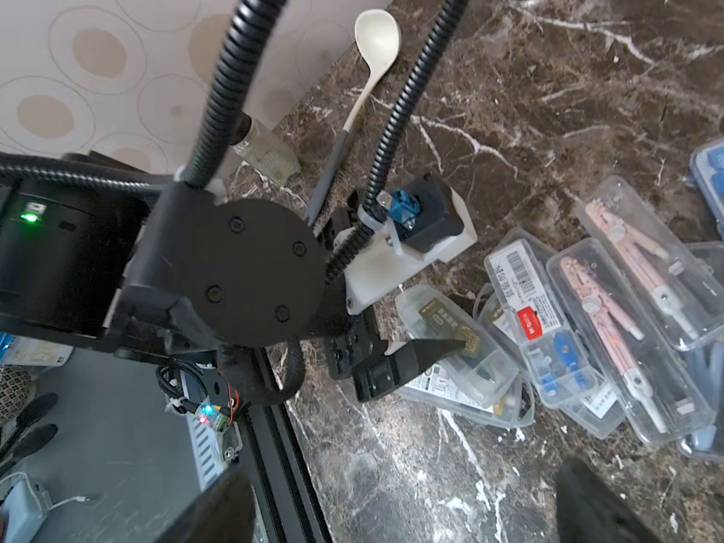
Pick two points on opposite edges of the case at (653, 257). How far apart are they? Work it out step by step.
Physical span ≈ 13.6 cm
Edges: (599, 185), (714, 338)
Apparent span = √((714 - 599)² + (338 - 185)²) = 191 px
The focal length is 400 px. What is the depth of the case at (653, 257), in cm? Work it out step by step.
Distance = focal length · physical span / apparent span = 400 · 13.6 / 191 = 28.5 cm
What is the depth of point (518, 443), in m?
0.320
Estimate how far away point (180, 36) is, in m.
0.561
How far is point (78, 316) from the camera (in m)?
0.185
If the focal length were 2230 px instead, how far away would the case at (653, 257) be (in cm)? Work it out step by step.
Distance = focal length · physical span / apparent span = 2230 · 13.6 / 191 = 158.8 cm
